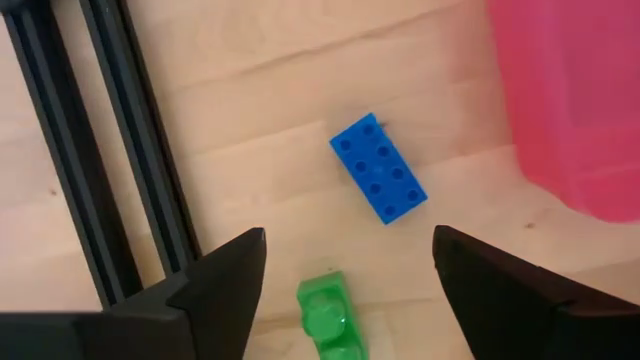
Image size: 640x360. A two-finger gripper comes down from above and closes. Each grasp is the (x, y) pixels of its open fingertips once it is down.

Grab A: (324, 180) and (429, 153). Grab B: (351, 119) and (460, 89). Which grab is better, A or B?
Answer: A

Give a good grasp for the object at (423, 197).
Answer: [[342, 190], [412, 144]]

